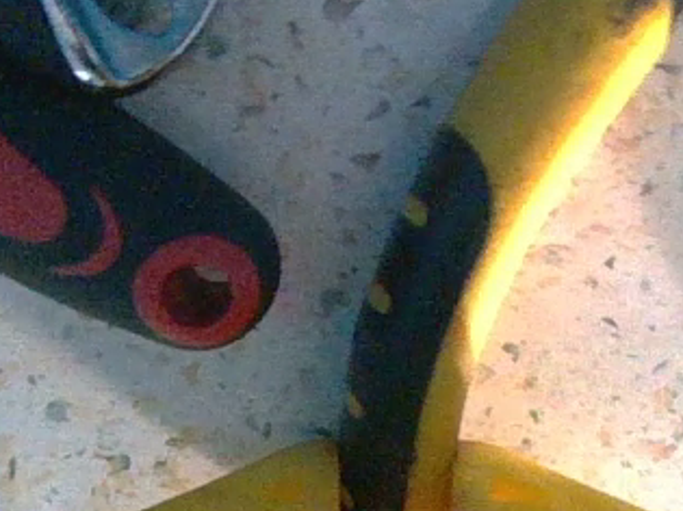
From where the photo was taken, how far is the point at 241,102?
0.086 meters

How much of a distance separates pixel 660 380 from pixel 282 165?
4.9 cm

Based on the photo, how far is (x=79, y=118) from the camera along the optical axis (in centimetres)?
7.2

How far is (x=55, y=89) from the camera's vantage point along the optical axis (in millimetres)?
72

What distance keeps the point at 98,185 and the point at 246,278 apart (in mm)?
15

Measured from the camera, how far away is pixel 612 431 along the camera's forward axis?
97mm

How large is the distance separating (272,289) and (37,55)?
0.029 metres

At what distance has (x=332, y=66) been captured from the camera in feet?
0.281

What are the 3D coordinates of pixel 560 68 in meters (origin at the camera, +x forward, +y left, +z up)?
(0.076, -0.020, 0.017)

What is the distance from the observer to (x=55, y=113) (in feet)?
0.235

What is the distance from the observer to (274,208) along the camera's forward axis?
89 mm

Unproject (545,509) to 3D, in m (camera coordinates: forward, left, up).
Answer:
(0.076, -0.018, -0.022)

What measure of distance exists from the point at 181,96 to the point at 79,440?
0.129 ft

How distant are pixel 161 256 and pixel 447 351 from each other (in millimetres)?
29

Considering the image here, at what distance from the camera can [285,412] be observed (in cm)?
9.5

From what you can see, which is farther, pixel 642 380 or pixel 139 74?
pixel 642 380

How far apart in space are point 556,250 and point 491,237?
1.4 cm

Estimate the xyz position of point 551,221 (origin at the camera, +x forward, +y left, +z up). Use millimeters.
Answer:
(91, -23, 4)

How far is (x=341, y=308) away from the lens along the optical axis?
9.2 cm
